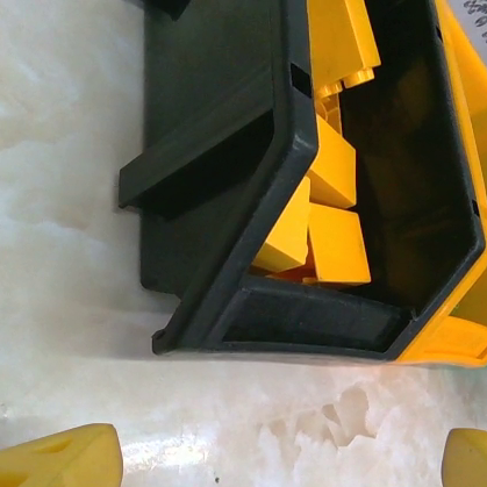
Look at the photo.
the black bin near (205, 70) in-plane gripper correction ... Left by 24 mm and up by 69 mm.
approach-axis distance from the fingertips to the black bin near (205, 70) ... 86 mm.
